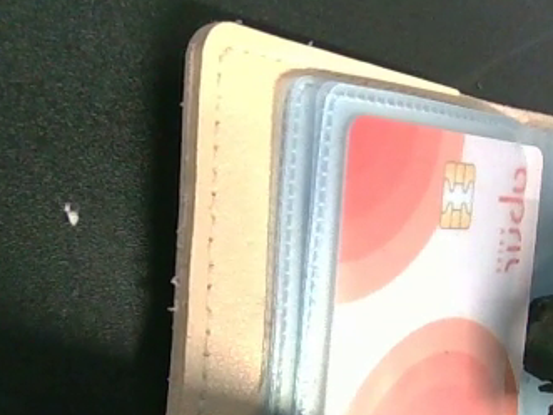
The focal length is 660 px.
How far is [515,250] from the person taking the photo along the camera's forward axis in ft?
0.401

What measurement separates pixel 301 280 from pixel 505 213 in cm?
4.9

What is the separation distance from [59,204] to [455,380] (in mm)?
73

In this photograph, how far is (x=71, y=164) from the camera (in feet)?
0.261

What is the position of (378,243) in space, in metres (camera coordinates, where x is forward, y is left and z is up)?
(0.099, -0.016, -0.006)

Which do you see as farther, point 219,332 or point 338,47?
point 338,47

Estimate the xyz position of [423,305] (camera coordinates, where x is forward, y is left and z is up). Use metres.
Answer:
(0.106, -0.024, -0.016)

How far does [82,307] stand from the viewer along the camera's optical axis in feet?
0.263

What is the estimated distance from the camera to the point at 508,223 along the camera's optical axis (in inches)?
4.75

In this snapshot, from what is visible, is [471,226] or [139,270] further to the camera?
[471,226]

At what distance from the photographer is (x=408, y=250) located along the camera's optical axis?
4.05 inches

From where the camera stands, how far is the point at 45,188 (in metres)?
0.077

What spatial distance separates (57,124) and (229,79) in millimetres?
22

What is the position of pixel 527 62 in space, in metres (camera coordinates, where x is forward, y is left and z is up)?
(0.146, -0.056, 0.032)

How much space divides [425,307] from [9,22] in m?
0.073

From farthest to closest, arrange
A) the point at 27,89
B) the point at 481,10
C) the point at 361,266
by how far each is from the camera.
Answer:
the point at 481,10 → the point at 361,266 → the point at 27,89

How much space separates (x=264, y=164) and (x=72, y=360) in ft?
0.115

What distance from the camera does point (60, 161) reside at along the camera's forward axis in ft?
0.258

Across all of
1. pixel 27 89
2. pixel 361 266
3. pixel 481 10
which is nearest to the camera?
pixel 27 89

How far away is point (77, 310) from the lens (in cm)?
8.0

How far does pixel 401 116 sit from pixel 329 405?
45mm

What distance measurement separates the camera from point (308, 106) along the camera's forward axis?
0.091 m

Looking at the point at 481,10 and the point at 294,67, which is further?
the point at 481,10
